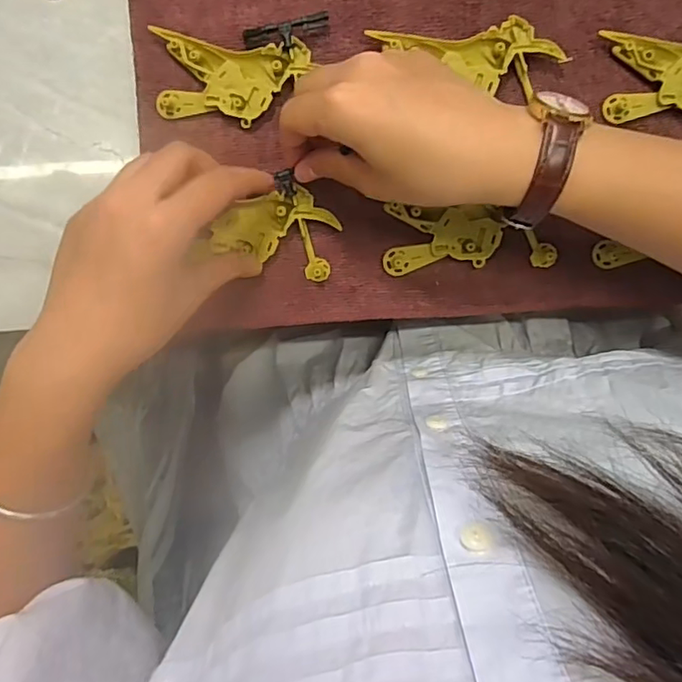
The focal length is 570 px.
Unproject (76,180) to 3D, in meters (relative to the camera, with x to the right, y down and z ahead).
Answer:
(-0.160, -0.099, 0.327)

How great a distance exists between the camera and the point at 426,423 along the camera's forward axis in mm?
298

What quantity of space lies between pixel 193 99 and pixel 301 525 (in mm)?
234

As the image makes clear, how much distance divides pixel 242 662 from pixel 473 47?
1.004 feet

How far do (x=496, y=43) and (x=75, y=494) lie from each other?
0.32 m

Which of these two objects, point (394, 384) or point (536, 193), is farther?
point (394, 384)

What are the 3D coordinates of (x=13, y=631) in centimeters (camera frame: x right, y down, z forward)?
(-13.4, 11.5, 24.5)

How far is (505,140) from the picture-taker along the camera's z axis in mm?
233

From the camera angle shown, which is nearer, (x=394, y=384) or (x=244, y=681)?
(x=244, y=681)

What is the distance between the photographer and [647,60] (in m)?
0.30

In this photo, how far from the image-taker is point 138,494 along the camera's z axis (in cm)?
48.0

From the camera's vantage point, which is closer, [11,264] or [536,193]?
[536,193]

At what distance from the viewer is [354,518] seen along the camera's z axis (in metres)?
0.24

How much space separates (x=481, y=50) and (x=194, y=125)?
0.557 ft

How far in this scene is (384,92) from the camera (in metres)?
0.24

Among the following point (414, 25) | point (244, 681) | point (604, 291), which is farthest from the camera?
point (604, 291)

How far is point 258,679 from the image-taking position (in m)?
0.20

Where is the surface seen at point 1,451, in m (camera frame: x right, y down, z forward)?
(-0.160, 0.049, 0.271)

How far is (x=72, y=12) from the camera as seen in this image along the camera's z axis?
30.7cm

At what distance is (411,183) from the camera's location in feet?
0.82

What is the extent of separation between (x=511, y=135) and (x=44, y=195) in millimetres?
271

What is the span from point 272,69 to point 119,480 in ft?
1.16

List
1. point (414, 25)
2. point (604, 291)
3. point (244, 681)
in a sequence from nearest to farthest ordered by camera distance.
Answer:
point (244, 681), point (414, 25), point (604, 291)
